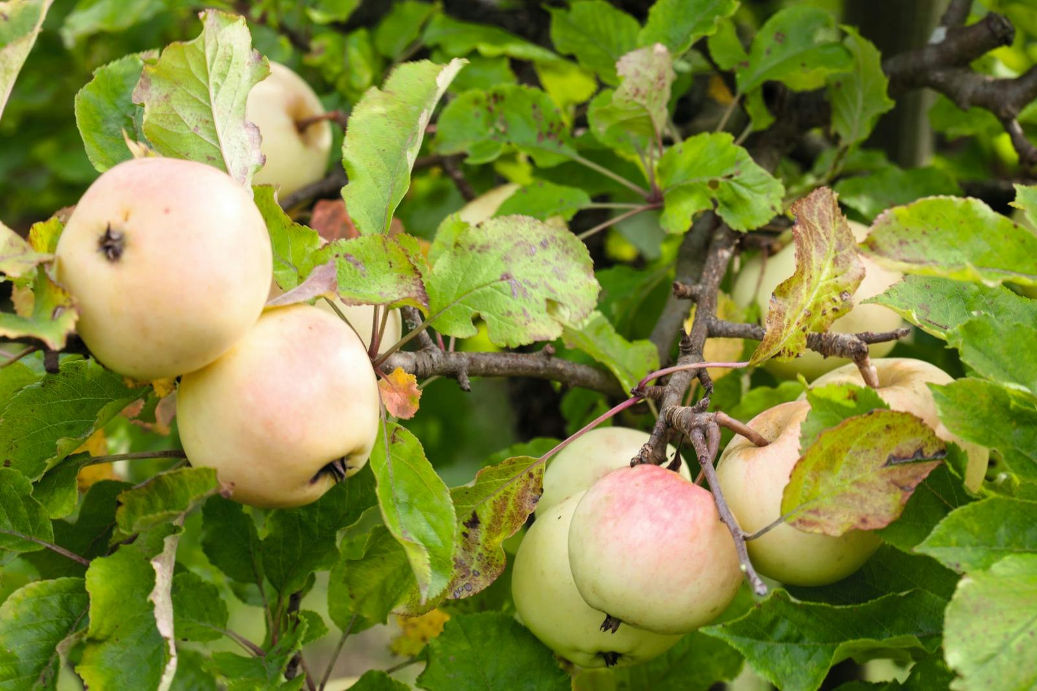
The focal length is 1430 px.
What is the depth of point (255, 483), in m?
0.438
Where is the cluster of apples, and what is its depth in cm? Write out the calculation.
Pixel: (682, 528)
Endpoints: (516, 607), (934, 416)
Apparent size = √((934 − 516)² + (607 − 416)²) = 460 px
Real size ≈ 15.2 cm
Distance from the camera = focal length × real size / apparent size = 1430 × 15.2 / 460 = 47.3 cm
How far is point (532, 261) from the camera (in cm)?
49.2
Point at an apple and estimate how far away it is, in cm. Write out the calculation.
Pixel: (165, 265)
Endpoints: (138, 379), (188, 162)
Apparent size = √((188 − 138)² + (379 − 162)²) = 223 px
Real size ≈ 6.4 cm
Distance from the camera = focal length × real size / apparent size = 1430 × 6.4 / 223 = 41.0 cm
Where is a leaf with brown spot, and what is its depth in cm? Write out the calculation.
Pixel: (812, 279)
Endpoints: (785, 357), (837, 196)
Apparent size = √((837 − 785)² + (357 − 196)²) = 169 px
Real size ≈ 5.8 cm
Distance from the camera = focal length × real size / apparent size = 1430 × 5.8 / 169 = 49.1 cm
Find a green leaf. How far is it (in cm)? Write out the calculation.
Pixel: (415, 506)
Endpoints: (388, 423), (442, 590)
Apparent size = √((442 − 388)² + (590 − 423)²) = 176 px
Real size ≈ 5.7 cm
Distance from the camera = focal length × real size / apparent size = 1430 × 5.7 / 176 = 46.3 cm
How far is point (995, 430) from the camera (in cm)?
44.4
